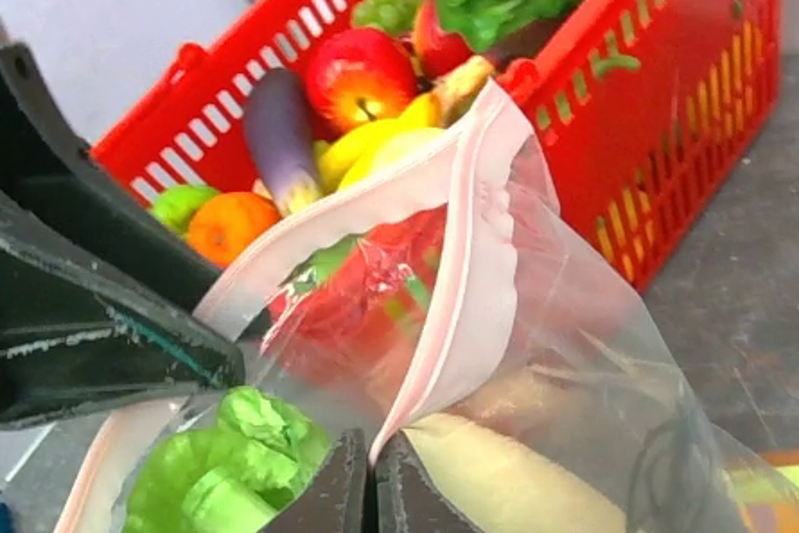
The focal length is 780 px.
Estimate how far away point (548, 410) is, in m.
0.176
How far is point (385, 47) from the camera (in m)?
0.531
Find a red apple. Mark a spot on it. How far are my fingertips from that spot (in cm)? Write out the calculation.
Where the fingertips would meet: pixel (372, 443), depth ≈ 15.0 cm
Red apple: pixel (359, 76), depth ≈ 52.5 cm
Forward = object depth - fingertip depth = 52.5 - 15.0 = 37.5 cm
Right of the fingertips ≈ -1.2 cm
Down from the fingertips ≈ -20.7 cm
Straight-line distance = √(forward² + right² + down²) = √(37.5² + (-1.2)² + (-20.7)²) = 42.9 cm
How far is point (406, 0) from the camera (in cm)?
59.2
